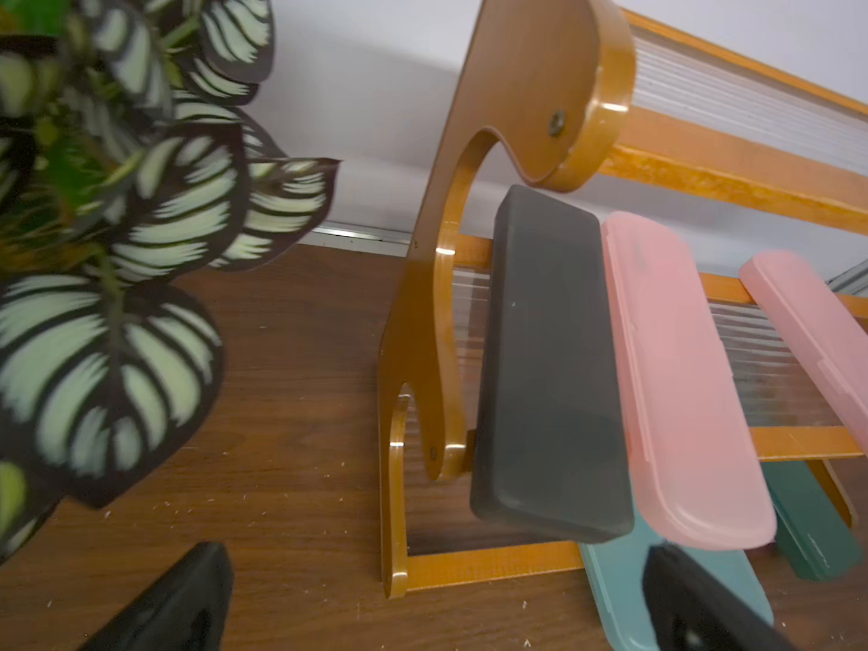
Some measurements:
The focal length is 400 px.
the black case at (549, 464) observed depth: 7.2 inches
fingers-to-teal case at (612, 560) vertical offset, tool frame: 8.2 inches down
the teal case at (612, 560) ahead of fingertips along the gripper's pointing direction: 5.4 inches
the teal case at (612, 560) lateral side vs the fingertips: right
